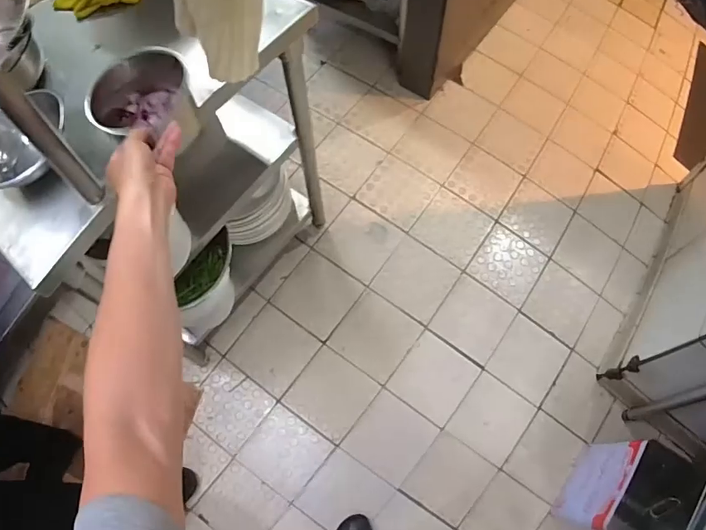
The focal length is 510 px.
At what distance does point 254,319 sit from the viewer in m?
1.40

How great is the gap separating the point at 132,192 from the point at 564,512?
1.34 meters

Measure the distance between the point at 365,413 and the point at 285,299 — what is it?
1.259ft

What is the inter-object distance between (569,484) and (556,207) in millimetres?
839

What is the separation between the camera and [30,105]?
451mm

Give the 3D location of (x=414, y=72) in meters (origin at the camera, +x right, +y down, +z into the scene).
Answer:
(0.207, -0.617, 1.556)

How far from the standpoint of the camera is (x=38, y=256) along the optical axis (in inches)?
23.32

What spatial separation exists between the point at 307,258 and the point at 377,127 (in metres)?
0.51

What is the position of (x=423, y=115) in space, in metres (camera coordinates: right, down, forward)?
(0.237, -0.489, 1.619)

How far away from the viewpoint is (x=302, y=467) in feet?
4.13

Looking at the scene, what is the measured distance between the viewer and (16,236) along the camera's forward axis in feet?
1.98

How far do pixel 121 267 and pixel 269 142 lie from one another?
5.708 feet

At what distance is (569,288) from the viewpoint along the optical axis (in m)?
1.41

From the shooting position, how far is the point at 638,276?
1.41 meters

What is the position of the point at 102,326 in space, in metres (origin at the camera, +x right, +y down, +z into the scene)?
(-0.202, 0.050, 0.377)

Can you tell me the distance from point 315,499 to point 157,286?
3.250ft

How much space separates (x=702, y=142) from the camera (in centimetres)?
155.3

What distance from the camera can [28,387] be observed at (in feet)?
4.16
